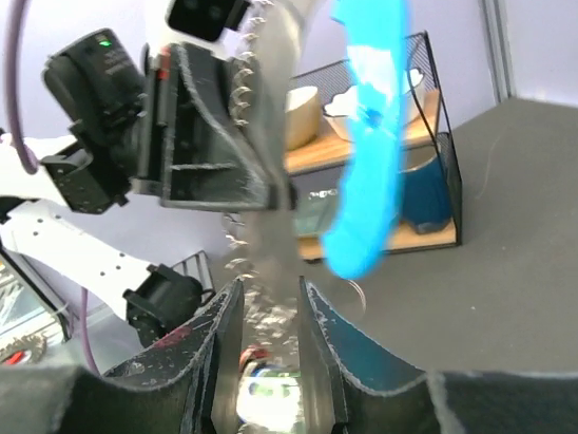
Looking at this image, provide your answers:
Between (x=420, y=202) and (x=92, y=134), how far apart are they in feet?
1.318

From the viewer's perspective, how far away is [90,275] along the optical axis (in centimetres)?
49.3

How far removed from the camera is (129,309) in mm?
483

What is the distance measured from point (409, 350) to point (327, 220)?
0.288 metres

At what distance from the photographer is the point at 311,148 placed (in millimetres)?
603

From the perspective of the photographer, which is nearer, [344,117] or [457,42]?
[344,117]

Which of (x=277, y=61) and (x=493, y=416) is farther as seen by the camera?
(x=277, y=61)

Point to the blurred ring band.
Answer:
(270, 250)

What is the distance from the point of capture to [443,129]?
24.85 inches

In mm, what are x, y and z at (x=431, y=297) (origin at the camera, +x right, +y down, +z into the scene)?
(175, 99, 506)

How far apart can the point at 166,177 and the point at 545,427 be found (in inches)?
9.43

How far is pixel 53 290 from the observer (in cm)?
77.6

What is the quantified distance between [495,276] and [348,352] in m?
0.475

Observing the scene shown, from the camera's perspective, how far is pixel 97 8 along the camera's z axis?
63.1 centimetres

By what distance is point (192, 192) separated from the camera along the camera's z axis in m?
0.252

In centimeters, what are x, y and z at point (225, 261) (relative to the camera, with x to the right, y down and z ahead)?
(-12.3, 8.6, 79.3)

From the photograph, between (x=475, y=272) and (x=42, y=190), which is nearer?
(x=42, y=190)

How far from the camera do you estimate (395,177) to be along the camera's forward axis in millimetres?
138
